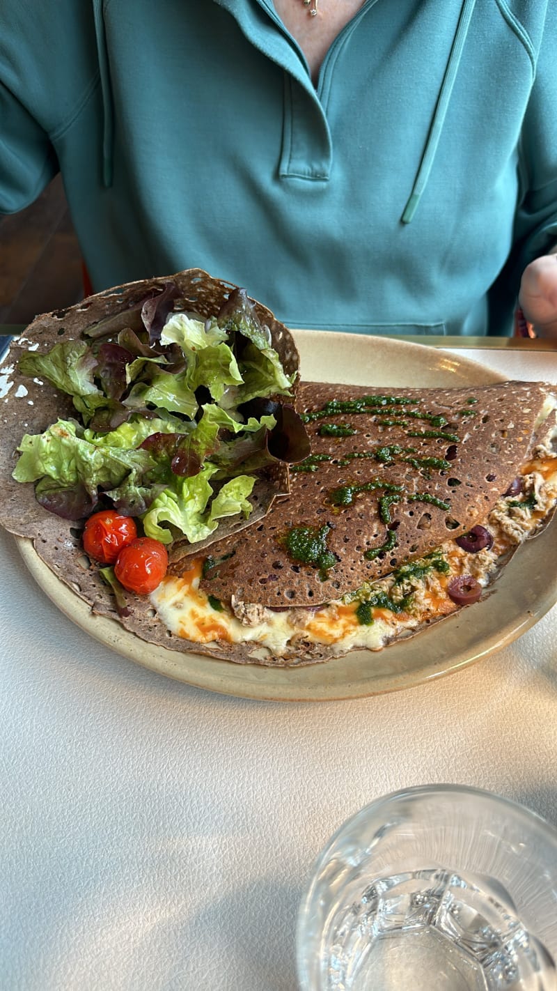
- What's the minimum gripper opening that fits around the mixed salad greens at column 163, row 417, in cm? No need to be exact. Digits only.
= 13
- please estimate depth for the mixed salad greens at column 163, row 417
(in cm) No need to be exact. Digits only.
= 47
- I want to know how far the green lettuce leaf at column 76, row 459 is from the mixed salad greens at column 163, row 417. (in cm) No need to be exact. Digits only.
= 5
